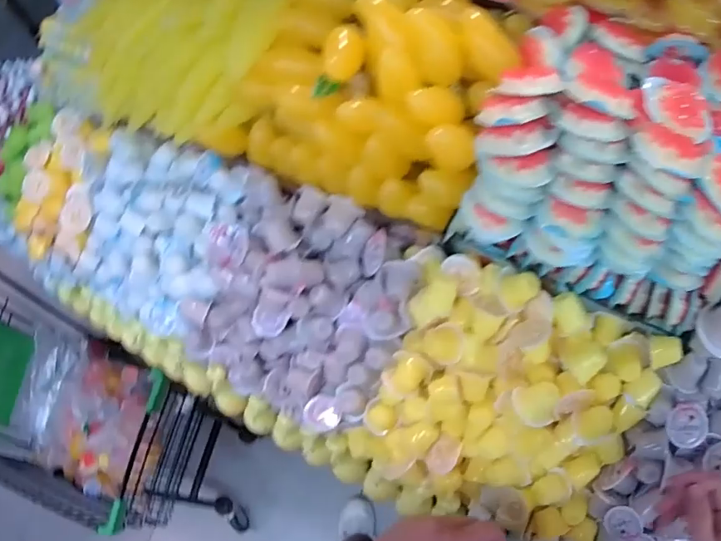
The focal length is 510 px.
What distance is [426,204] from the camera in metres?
0.537

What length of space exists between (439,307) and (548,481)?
0.775 ft

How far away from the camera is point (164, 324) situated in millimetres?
706

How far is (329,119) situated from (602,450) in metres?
0.473

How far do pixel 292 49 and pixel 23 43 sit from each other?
878mm

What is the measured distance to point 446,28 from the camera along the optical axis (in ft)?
1.539

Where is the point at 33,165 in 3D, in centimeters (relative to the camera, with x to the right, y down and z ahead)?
(-61.5, -22.0, 81.0)

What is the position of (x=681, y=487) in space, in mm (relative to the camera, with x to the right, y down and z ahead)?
(278, 179, 349)

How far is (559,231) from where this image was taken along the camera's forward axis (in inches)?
17.31

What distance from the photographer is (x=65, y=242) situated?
2.515 feet

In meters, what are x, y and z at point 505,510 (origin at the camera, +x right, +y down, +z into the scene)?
(0.167, 0.276, 0.531)

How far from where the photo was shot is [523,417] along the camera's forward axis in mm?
491

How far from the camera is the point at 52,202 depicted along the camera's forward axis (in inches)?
31.01

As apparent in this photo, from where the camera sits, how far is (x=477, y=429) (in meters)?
0.551

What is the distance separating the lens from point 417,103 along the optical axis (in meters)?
0.470
